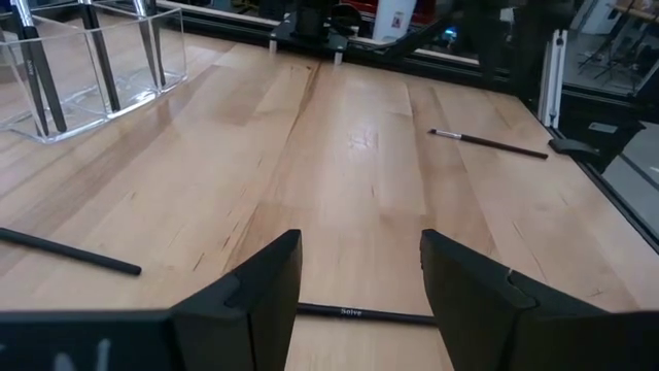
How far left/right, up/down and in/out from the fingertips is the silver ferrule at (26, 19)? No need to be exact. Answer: 249 mm left, 91 mm up and 191 mm forward.
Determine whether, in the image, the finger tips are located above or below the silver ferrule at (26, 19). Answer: Below.
